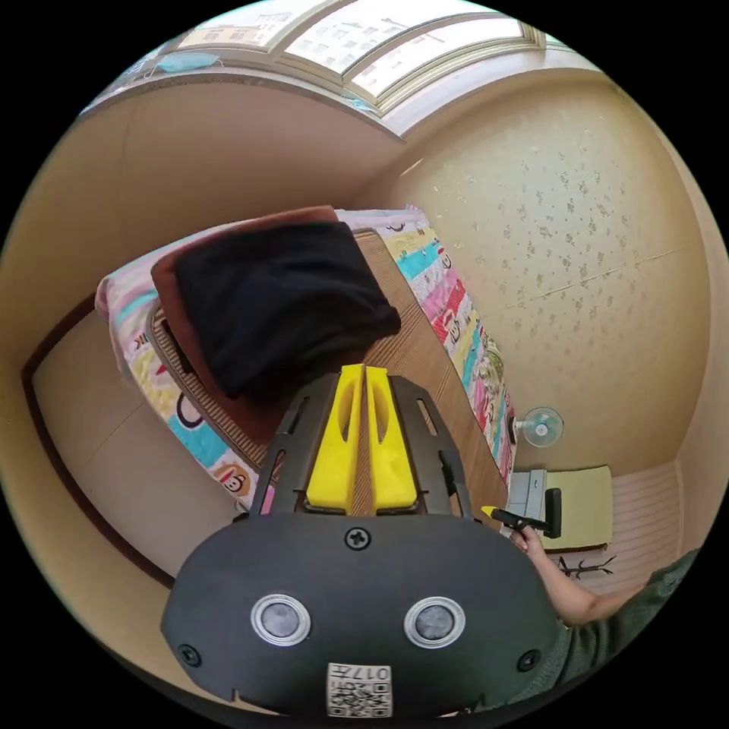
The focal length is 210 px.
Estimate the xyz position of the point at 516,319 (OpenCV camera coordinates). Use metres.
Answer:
(1.184, -0.427, 1.437)

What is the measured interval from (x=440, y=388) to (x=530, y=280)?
119.3 centimetres

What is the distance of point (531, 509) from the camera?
69.08 inches

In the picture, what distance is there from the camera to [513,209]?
0.996 metres

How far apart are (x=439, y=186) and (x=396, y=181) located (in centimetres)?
34.7

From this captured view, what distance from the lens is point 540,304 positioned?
126.8cm

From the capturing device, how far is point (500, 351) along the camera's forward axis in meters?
1.656

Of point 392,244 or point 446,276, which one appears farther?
point 446,276

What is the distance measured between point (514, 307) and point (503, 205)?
2.555 feet

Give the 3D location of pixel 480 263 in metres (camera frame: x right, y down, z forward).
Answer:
(0.839, -0.823, 1.353)

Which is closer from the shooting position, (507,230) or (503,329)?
(507,230)

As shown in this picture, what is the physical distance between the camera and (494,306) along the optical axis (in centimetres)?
148.1

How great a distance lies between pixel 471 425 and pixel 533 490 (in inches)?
79.52

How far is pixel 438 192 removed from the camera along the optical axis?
1179mm

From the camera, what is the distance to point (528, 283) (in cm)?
123.8

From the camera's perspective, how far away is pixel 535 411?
5.060ft

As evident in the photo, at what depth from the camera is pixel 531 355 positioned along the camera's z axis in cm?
151.2

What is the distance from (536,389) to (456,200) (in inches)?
68.61

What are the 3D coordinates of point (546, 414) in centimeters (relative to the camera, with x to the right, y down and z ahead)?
(154.0, 36.5, 144.9)

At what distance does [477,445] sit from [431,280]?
974mm
